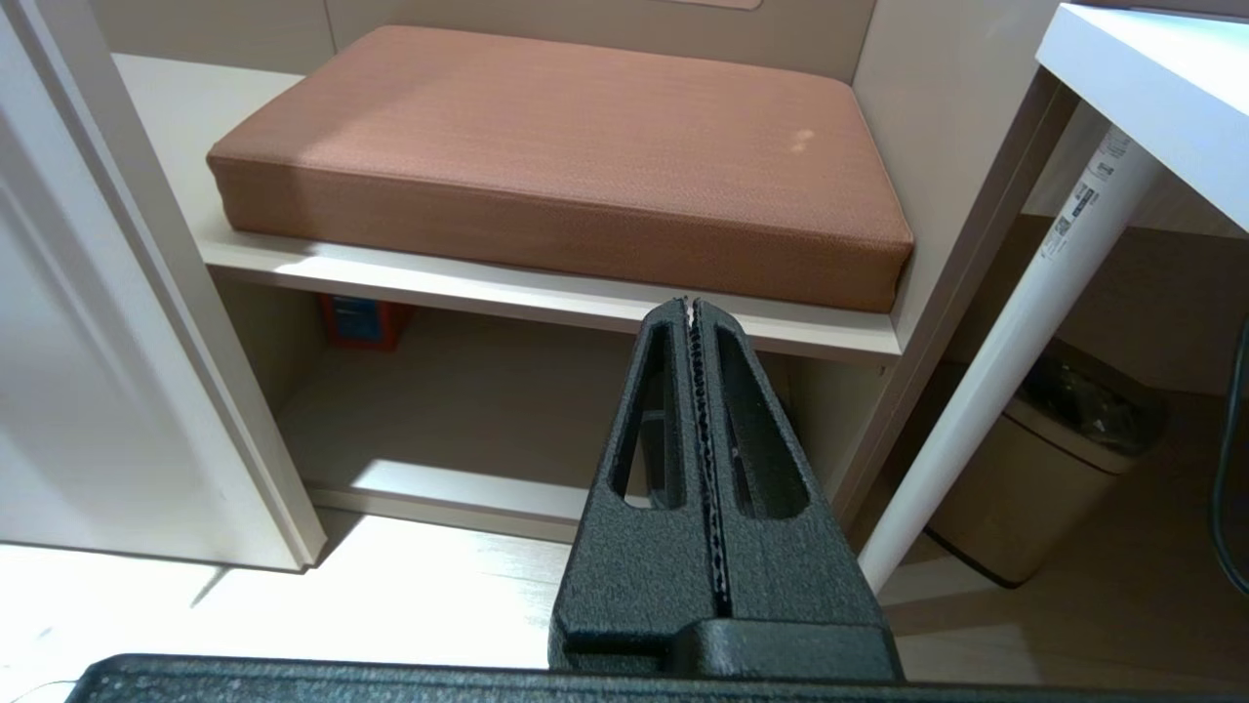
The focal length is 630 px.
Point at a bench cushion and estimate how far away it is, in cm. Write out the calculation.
Pixel: (501, 149)
Endpoints: (250, 116), (896, 199)
Apparent size = √((896 − 250)² + (199 − 116)²) = 651 px
Actual size ≈ 66.4 cm
Depth = focal length × actual size ÷ apparent size = 630 × 66.4 ÷ 651 = 64.3 cm
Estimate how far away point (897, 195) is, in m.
0.653
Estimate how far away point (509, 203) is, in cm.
59.7
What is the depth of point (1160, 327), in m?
1.149
